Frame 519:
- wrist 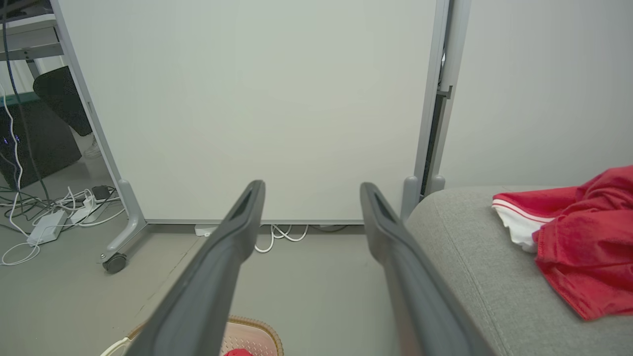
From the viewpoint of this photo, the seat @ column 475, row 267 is 292 millimeters away.
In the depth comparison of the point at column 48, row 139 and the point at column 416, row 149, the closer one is the point at column 416, row 149.
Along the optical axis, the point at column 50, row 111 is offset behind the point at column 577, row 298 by 1326 millimeters.
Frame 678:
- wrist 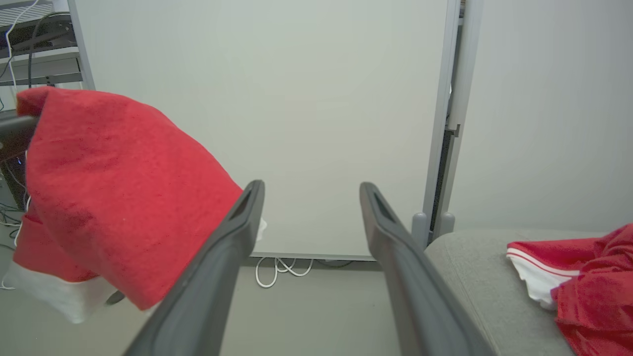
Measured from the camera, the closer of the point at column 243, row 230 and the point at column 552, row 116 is the point at column 243, row 230.
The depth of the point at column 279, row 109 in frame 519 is 666 millimeters.
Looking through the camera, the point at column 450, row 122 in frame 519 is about 649 millimeters away.
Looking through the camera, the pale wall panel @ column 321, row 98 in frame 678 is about 628 millimeters away.
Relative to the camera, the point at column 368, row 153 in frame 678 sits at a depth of 665 millimeters.
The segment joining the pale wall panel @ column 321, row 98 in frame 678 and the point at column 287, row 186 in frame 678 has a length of 270 millimeters.
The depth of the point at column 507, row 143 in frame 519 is 657 millimeters.
